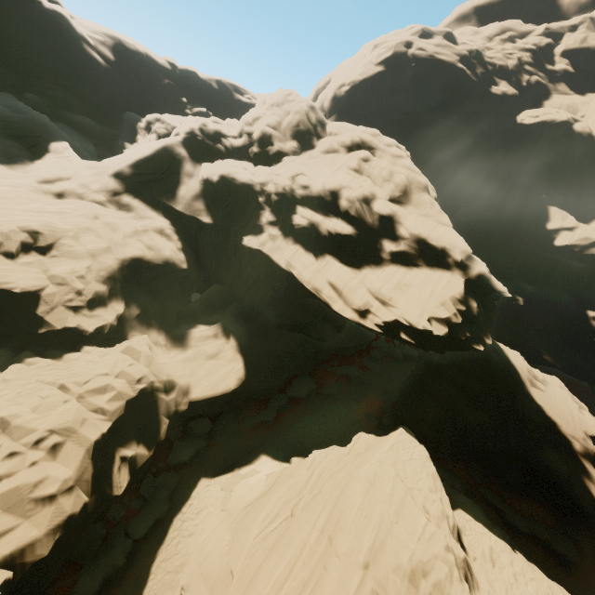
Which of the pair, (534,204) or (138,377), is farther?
(534,204)

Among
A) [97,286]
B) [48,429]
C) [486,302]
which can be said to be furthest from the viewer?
[486,302]

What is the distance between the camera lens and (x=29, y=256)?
19.1 m

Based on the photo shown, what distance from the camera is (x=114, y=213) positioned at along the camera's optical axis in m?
26.1

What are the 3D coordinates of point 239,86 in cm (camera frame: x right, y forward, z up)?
(-1242, 6359, 4501)

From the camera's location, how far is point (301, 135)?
33062mm

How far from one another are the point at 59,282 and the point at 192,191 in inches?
596

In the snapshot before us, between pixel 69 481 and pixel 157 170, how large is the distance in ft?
90.4

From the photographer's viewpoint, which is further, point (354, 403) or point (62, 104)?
point (62, 104)

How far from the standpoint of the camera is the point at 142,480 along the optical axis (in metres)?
18.2

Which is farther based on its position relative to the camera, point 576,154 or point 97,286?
point 576,154

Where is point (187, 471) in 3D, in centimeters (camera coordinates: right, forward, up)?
(-745, 2011, -1178)

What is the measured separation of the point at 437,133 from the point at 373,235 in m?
52.3

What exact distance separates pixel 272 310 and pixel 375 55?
66300mm

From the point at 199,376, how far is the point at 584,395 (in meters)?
64.4

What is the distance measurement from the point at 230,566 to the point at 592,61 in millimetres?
100380

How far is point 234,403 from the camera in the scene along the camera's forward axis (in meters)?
25.0

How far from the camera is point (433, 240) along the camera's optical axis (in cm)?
2344

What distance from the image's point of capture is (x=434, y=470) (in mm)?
16984

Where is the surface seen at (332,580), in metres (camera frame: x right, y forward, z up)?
(1.40, 11.94, -11.36)

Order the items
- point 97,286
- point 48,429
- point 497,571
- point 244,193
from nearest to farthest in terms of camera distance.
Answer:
point 48,429 → point 497,571 → point 97,286 → point 244,193

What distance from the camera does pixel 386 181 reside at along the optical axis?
2709cm

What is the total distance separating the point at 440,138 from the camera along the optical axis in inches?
2441
